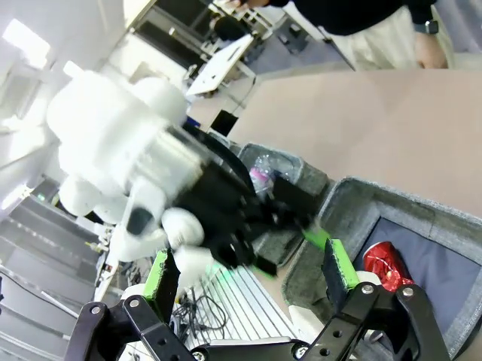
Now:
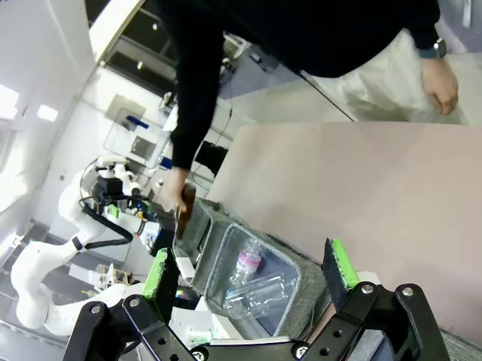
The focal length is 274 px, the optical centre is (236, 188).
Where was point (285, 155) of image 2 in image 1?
[301, 102]
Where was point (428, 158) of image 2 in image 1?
[416, 90]
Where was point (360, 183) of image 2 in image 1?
[362, 114]
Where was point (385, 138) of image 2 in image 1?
[384, 81]
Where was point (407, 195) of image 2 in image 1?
[398, 117]
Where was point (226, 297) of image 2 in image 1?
hidden
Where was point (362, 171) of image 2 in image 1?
[364, 106]
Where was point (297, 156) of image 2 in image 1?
[311, 102]
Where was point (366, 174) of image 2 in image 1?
[367, 107]
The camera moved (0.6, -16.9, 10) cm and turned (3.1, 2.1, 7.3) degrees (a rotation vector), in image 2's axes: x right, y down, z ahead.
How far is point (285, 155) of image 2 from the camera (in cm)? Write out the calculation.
In image 1: (301, 102)
Lens distortion: too large to triangulate
Depth by eye ≈ 81.3 cm
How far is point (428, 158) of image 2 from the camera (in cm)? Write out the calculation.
In image 1: (416, 90)
Lens distortion: too large to triangulate
Depth by eye ≈ 37.5 cm
